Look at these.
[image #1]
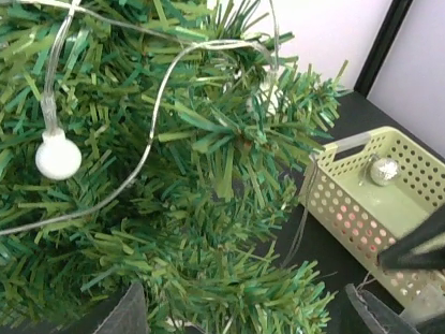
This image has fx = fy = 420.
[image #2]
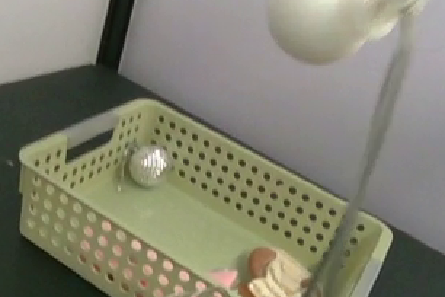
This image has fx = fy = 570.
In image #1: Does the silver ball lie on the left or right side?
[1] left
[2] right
2
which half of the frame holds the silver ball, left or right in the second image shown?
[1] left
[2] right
1
